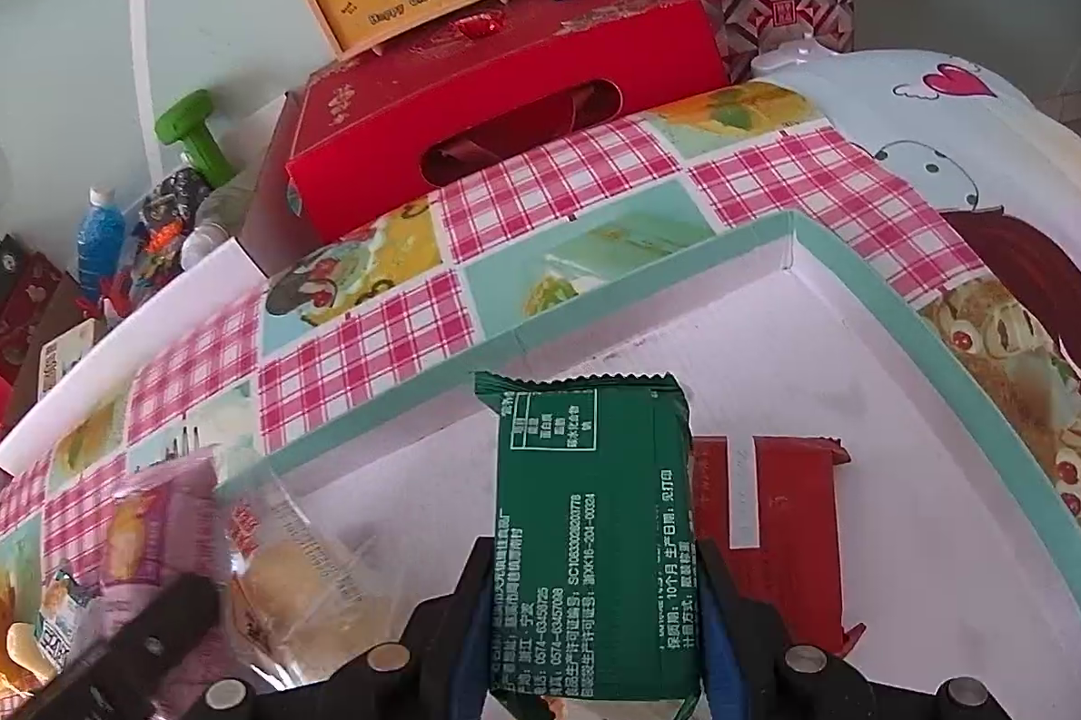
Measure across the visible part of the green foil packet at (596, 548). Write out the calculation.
True span ≈ 3.9 cm
Edges: (495, 553), (693, 544)
Span in pixels = √((693 - 495)² + (553 - 544)²) = 198 px
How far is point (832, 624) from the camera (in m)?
0.13
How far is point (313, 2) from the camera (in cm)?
34.8
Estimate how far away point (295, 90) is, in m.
0.48
